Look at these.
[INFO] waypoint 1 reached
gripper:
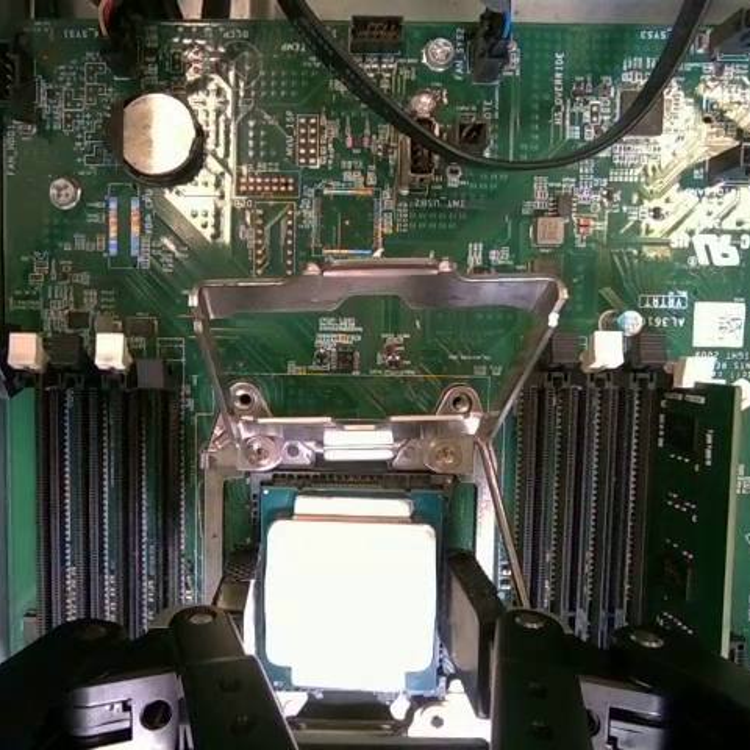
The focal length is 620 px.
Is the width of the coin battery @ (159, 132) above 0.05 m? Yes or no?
No

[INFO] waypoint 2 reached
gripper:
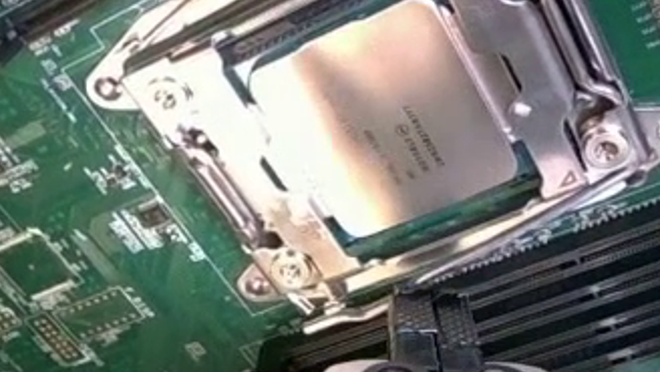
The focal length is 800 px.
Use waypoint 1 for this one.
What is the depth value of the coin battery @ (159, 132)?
Roughly 0.15 m

